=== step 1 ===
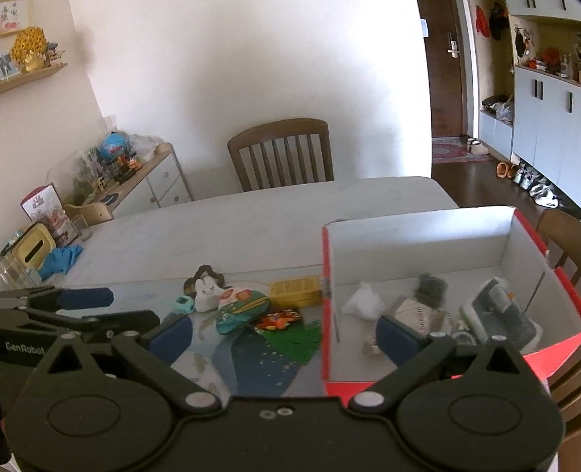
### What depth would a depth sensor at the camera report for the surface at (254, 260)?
roughly 49.9 cm

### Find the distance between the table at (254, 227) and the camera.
roughly 58.3 cm

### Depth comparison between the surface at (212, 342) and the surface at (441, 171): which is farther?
the surface at (441, 171)

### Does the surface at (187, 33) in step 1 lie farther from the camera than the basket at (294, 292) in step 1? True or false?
true

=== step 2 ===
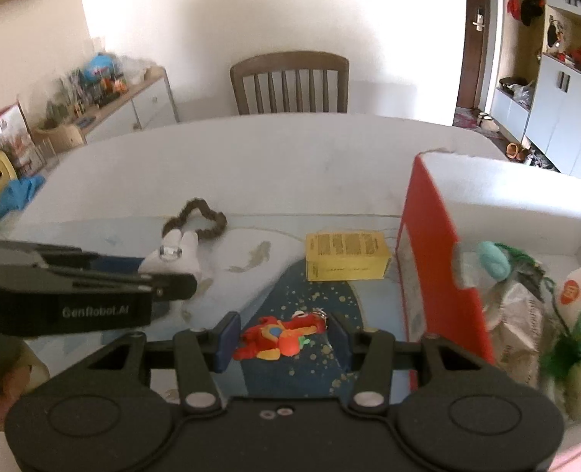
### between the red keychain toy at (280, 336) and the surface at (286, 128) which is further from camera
the surface at (286, 128)

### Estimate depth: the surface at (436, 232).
roughly 16.0 cm

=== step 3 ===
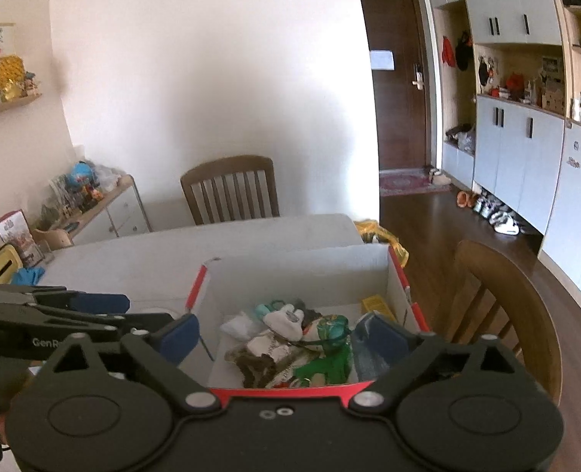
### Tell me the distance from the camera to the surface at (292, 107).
roughly 121.7 cm

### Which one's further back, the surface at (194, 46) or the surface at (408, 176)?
the surface at (408, 176)

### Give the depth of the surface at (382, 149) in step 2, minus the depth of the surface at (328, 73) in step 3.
-73.2 cm

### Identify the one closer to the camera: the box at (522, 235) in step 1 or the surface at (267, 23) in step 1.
the box at (522, 235) in step 1

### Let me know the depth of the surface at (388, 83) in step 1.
roughly 109.3 cm

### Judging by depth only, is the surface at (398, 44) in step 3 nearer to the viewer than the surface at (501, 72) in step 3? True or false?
false

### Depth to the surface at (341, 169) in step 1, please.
roughly 136.5 cm

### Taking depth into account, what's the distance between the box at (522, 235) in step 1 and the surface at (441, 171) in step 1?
roughly 219.4 cm

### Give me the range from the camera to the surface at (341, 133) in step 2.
roughly 44.5 cm

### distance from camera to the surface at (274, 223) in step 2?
roughly 30.9 cm

